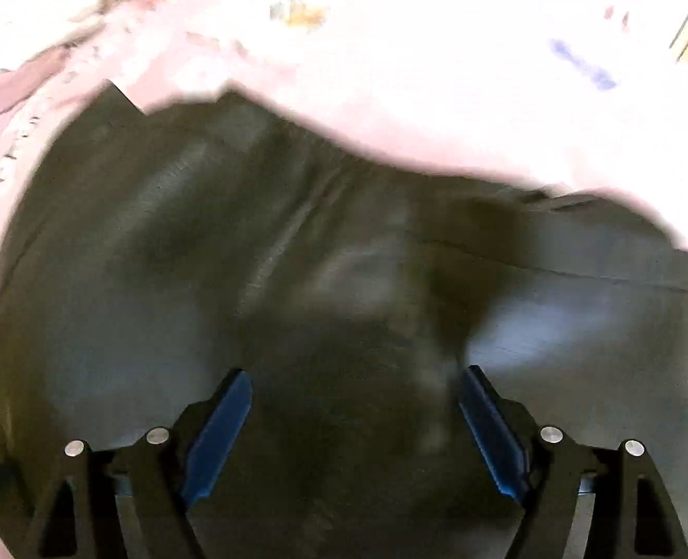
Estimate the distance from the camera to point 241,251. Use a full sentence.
Relative to the camera, point 241,251 sits at a depth of 14.8 cm.
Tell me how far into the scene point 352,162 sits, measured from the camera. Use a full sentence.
Along the camera's viewing axis, point 352,162 is 16.7 cm out.
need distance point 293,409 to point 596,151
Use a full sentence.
The direct distance between point 293,409 and point 596,151 works out to 27.6 cm.
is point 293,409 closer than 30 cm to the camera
yes
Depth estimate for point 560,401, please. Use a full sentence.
Judging by eye, point 560,401 is 11.9 cm from the camera.
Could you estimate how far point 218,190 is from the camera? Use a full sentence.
The depth at point 218,190 is 16.1 cm.
